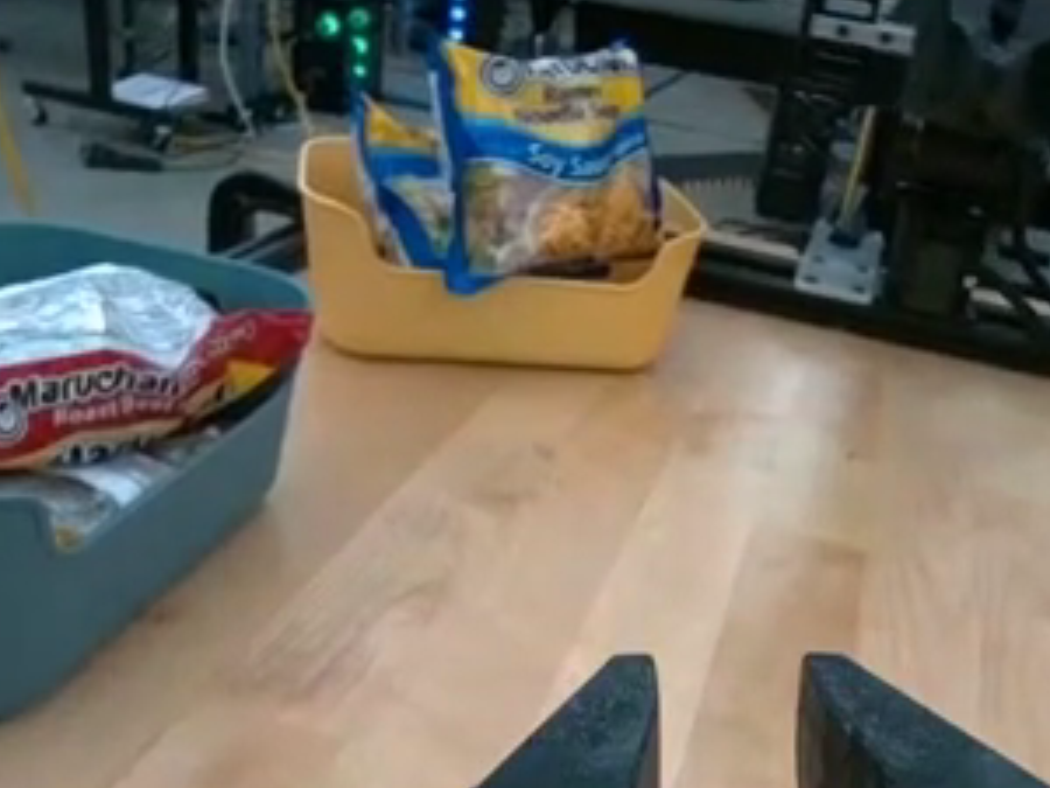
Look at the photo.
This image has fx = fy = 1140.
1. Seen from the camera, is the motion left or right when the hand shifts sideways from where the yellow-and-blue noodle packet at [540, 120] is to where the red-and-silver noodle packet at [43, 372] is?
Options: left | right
left
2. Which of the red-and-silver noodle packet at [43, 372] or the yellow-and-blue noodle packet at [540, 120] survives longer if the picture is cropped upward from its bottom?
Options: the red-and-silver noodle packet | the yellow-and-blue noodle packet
the yellow-and-blue noodle packet
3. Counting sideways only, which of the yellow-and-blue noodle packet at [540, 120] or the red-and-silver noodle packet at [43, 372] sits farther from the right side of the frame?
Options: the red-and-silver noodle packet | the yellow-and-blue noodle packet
the red-and-silver noodle packet
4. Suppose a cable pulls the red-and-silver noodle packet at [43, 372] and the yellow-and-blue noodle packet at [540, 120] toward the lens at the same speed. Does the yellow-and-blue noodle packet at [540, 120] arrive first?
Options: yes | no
no
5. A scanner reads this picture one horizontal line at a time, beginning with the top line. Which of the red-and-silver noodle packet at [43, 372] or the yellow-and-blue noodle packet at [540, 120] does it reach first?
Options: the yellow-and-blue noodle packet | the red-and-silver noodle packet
the yellow-and-blue noodle packet
